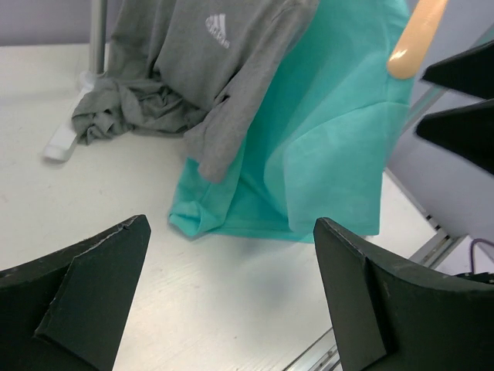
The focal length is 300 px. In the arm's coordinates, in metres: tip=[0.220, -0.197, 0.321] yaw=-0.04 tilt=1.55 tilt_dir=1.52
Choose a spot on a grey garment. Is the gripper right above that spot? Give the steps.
Grey garment: at (193, 63)
Going straight down, the gripper lands at: (147, 343)
Offset right in the picture ≈ -0.021 m (measured in the arm's xy plane; from this camera angle, the point appears right of the landing spot)
Offset up in the picture ≈ 0.379 m
Picture right, in the arm's axes = (cos(yaw), sin(yaw)) = (cos(-0.04), sin(-0.04)) = (0.999, -0.040)
Picture up, in the arm's axes = (-sin(yaw), cos(yaw)) = (0.040, 0.999)
Move = offset right × picture right + offset up × picture up = -0.021 × (0.999, -0.040) + 0.379 × (0.040, 0.999) = (-0.006, 0.379) m
Goal = tip + move = (0.220, -0.197) + (-0.006, 0.379) = (0.214, 0.182) m
Length of the move = √((-0.006)² + 0.379²) = 0.379 m
Lined up (within 0.02 m)? 0.379 ≥ 0.02, so no
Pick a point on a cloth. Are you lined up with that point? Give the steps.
Cloth: at (319, 142)
Going straight down, the gripper lands at: (147, 343)
Offset right in the picture ≈ 0.115 m
Offset up in the picture ≈ 0.157 m
Picture right, in the arm's axes = (cos(yaw), sin(yaw)) = (cos(-0.04), sin(-0.04)) = (0.999, -0.040)
Picture up, in the arm's axes = (-sin(yaw), cos(yaw)) = (0.040, 0.999)
Move = offset right × picture right + offset up × picture up = 0.115 × (0.999, -0.040) + 0.157 × (0.040, 0.999) = (0.121, 0.152) m
Goal = tip + move = (0.220, -0.197) + (0.121, 0.152) = (0.341, -0.045) m
Length of the move = √(0.121² + 0.152²) = 0.194 m
Lined up (within 0.02 m)? 0.194 ≥ 0.02, so no
